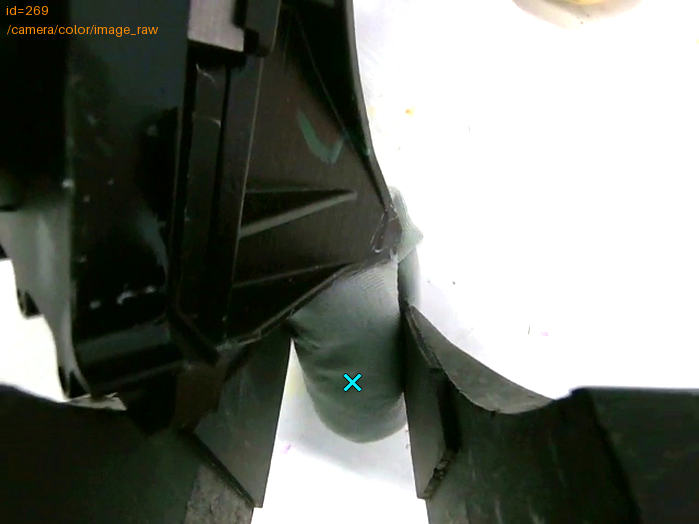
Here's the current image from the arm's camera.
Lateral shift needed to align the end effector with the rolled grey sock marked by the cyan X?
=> right 4 millimetres
